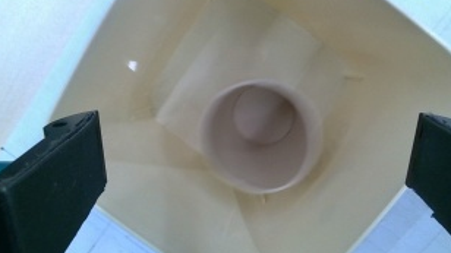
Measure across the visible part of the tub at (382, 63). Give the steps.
Physical size ≈ 15.8 cm
Endpoints: (113, 7), (384, 209)
Size in pixels = sqrt((384 - 113)^2 + (209 - 7)^2) = 338 px
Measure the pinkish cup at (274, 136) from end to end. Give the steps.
Physical size ≈ 10.5 cm
Endpoints: (201, 136), (321, 136)
Size in pixels = 321 - 201 = 120 px
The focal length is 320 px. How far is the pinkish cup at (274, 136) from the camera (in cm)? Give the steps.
Distance = focal length * physical size / size in pixels = 320 * 10.5 / 120 = 28.0 cm
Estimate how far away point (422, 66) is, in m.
0.160
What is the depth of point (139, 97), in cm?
27.5
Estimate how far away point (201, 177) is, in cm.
26.2
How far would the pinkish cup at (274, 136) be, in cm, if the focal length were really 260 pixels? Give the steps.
Distance = focal length * physical size / size in pixels = 260 * 10.5 / 120 = 22.8 cm
